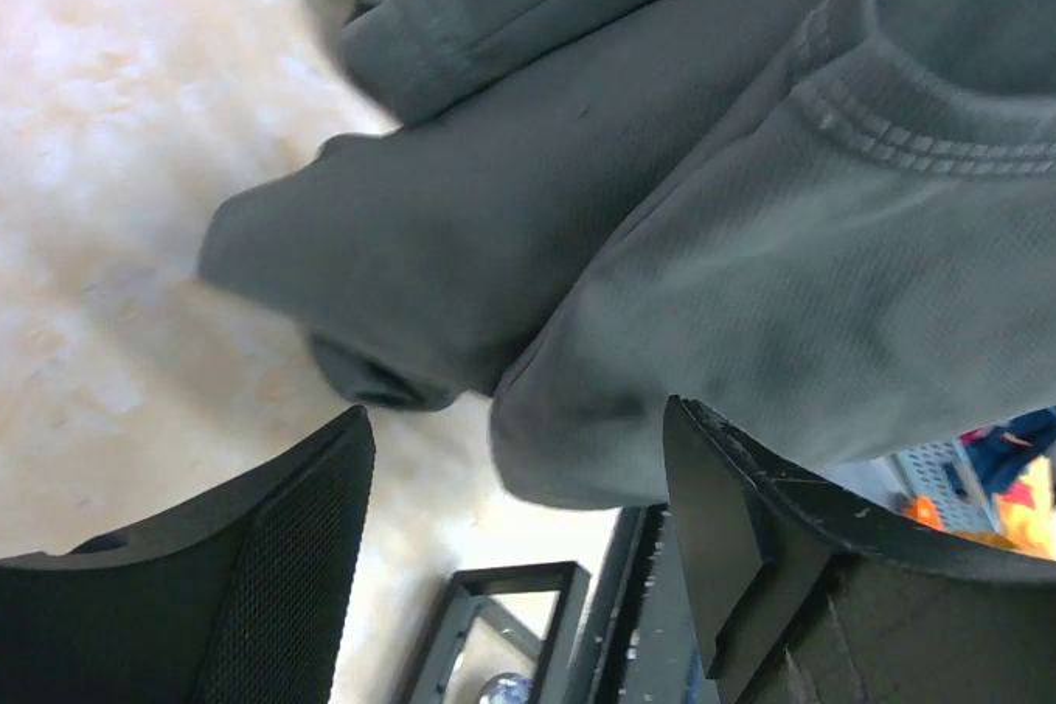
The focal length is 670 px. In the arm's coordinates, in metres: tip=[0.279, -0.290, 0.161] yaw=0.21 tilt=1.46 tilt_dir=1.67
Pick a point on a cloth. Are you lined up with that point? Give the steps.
Cloth: at (788, 202)
Going straight down, the gripper lands at: (233, 535)
Gap right in the picture: about -0.008 m (measured parallel to the ground, though from here the point appears right of the landing spot)
Gap up in the picture: about 0.015 m
Picture right, in the arm's axes = (cos(yaw), sin(yaw)) = (cos(0.21), sin(0.21)) = (0.978, 0.208)
Picture up, in the arm's axes = (-sin(yaw), cos(yaw)) = (-0.208, 0.978)
Move = gap right * picture right + gap up * picture up = -0.008 * (0.978, 0.208) + 0.015 * (-0.208, 0.978) = (-0.011, 0.013) m
New position = tip + move = (0.279, -0.290) + (-0.011, 0.013) = (0.268, -0.277) m
Distance to move = sqrt((-0.011)^2 + 0.013^2) = 0.017 m
Lined up (within 0.02 m)? 0.017 < 0.02, so yes
